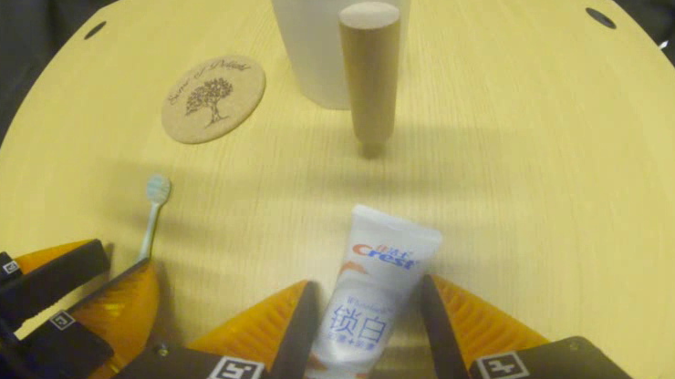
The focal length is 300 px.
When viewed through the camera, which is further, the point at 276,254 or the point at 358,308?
the point at 276,254

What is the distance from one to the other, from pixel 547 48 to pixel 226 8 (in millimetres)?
351

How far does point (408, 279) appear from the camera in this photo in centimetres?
13.8

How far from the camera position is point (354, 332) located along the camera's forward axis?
0.407 feet

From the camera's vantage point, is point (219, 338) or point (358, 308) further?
point (358, 308)

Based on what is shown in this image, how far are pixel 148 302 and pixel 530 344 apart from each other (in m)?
0.184

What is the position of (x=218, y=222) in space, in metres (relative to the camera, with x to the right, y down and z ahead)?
(-0.074, 0.024, 0.171)

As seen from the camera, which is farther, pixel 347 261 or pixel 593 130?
pixel 593 130

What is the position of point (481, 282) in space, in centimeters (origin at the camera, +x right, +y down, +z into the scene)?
(7.9, 6.1, 14.4)

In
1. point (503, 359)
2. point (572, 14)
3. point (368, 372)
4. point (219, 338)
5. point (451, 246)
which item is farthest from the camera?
point (572, 14)

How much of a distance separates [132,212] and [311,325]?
0.512 feet

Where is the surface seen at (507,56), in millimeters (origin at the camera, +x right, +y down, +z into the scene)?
(146, -132, 199)

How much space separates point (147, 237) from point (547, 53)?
0.381m

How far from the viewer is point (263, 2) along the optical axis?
0.254 m

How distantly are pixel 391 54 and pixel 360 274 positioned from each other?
0.112 meters

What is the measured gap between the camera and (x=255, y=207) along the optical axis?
6.77 inches

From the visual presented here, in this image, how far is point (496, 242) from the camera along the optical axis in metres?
0.150

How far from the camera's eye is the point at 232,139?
0.623 ft

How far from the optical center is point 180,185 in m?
0.181

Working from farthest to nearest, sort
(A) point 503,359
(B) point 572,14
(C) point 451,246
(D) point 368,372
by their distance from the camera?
(B) point 572,14
(C) point 451,246
(D) point 368,372
(A) point 503,359

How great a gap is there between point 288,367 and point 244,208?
11.2 cm

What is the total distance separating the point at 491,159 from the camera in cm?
16.8

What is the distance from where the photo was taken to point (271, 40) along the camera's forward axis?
22.4 centimetres
